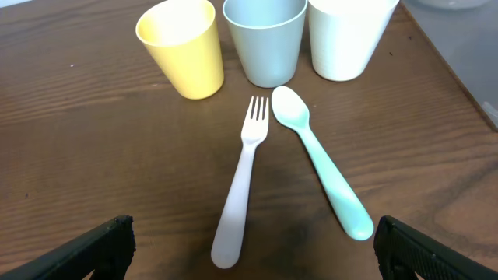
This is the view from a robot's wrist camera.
(1) To push the grey cup at (x=258, y=45) away from the yellow cup at (x=177, y=30), should I put my hand on the left or right side of the grey cup at (x=258, y=45), as seen from the camera? Return JSON.
Solution: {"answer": "left"}
(2) Reading this photo right to left, which comes first, the yellow cup at (x=177, y=30) or the grey cup at (x=258, y=45)? Return JSON.
Solution: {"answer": "the grey cup"}
